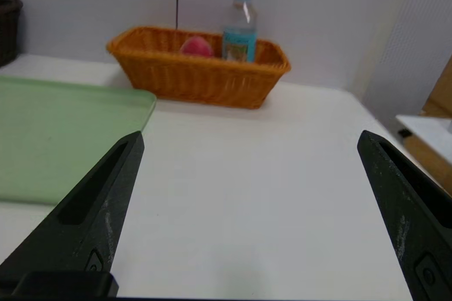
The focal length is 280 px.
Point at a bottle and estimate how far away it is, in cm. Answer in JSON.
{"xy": [239, 30], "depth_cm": 52.8}
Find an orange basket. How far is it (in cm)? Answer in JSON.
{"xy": [189, 78], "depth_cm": 44.9}
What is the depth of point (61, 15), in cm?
56.1
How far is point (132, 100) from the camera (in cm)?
43.3
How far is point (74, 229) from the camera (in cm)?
7.5
